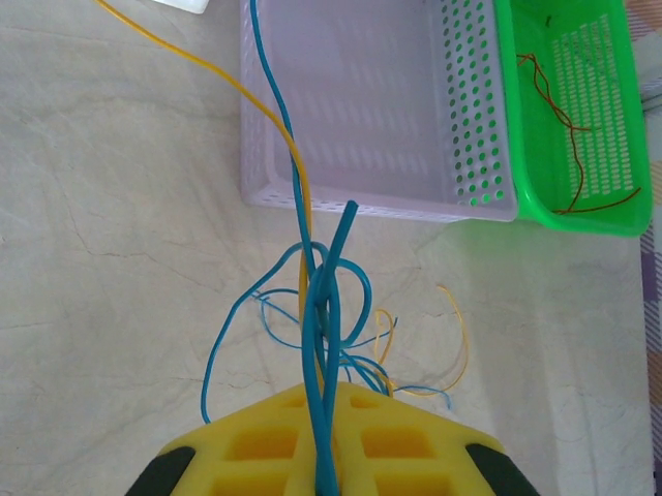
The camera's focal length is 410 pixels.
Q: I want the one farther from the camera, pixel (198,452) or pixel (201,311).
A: Pixel (201,311).
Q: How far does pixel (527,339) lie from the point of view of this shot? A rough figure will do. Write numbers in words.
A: Forty-nine centimetres.
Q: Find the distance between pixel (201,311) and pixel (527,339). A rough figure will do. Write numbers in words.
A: Thirty-nine centimetres.
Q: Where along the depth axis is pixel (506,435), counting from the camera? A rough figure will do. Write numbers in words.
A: Forty-five centimetres.
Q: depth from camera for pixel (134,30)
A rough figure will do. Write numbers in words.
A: Thirty-one centimetres.
